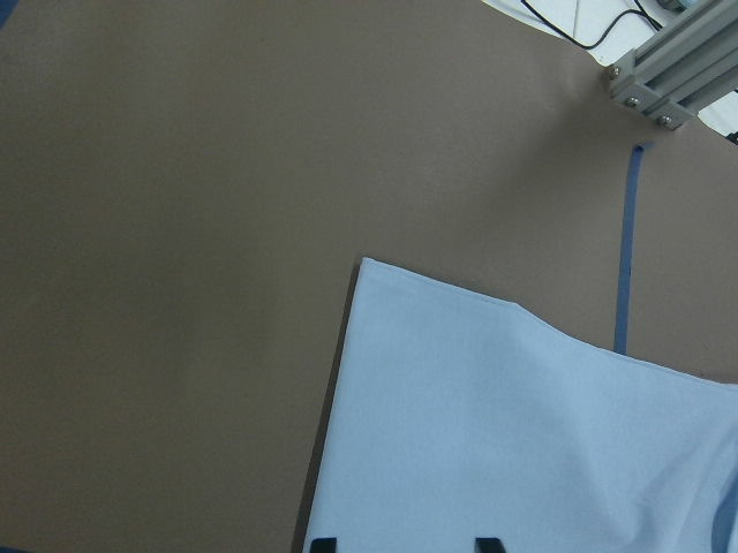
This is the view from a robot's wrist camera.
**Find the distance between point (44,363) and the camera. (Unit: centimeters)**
23.2 centimeters or so.

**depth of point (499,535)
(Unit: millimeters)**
It's 285 millimeters away.

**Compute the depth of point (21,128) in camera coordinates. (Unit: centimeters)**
It's 25.4 centimeters away.

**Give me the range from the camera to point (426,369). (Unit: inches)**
11.6 inches, roughly.

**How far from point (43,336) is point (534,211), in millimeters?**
roughly 288 millimeters

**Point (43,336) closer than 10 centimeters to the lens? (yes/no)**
no

